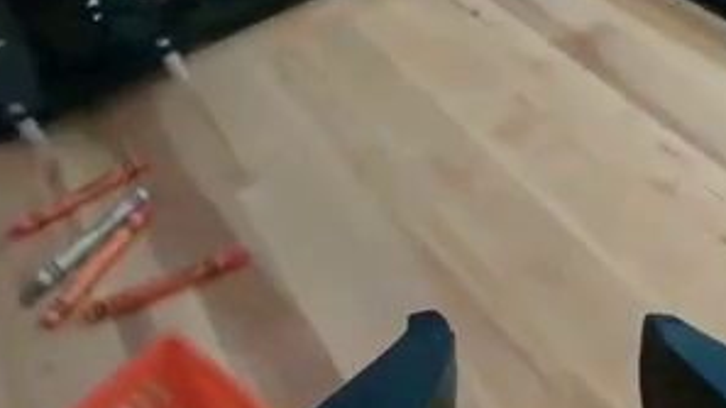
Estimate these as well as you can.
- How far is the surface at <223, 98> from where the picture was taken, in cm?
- 56.6cm
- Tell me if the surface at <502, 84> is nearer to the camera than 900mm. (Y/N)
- Y
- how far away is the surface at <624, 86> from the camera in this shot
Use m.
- 0.463m
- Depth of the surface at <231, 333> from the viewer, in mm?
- 413mm
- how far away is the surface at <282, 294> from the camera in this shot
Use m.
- 0.422m
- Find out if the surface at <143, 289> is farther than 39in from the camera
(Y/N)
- N
